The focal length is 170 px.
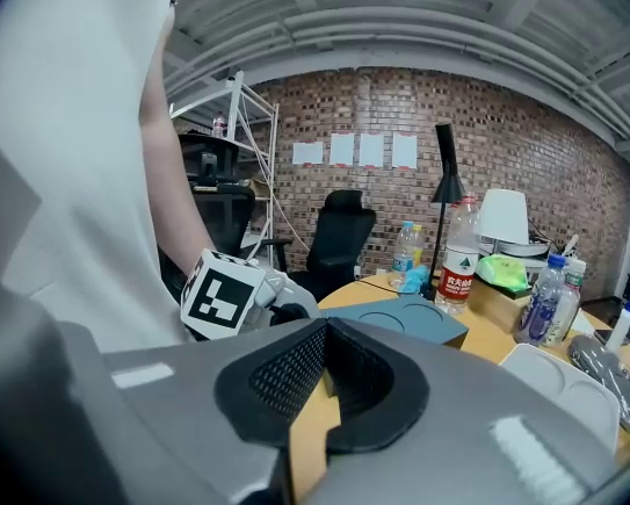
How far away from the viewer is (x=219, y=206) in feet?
2.316

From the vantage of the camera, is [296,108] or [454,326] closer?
[454,326]

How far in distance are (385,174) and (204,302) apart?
60.45 inches

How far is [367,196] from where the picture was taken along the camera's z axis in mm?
1430

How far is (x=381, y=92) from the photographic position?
1.110 meters

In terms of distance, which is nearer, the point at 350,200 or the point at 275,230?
the point at 350,200

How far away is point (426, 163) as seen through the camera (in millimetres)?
1177

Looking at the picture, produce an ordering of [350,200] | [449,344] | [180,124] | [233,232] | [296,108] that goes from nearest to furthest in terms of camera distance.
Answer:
[449,344] → [233,232] → [350,200] → [296,108] → [180,124]

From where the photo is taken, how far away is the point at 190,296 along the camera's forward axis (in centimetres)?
14.4

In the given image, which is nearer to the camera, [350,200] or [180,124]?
[350,200]

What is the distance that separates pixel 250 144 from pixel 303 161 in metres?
0.585

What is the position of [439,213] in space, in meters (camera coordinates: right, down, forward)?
(1.048, -0.317, 1.254)

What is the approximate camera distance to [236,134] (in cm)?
164.0

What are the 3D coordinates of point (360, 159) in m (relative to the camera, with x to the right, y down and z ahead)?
(0.387, -0.800, 1.356)

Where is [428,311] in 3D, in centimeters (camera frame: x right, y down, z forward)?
(22.4, 12.3, 30.5)

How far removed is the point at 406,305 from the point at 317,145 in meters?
1.555

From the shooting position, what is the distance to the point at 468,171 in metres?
1.059

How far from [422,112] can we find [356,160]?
737 mm

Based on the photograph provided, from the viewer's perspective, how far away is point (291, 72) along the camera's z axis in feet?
4.168

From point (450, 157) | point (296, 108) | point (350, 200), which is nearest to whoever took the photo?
point (450, 157)

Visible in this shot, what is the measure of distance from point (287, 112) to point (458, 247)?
1.851m

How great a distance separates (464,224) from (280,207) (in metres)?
1.581

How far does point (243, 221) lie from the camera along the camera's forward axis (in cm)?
84.5
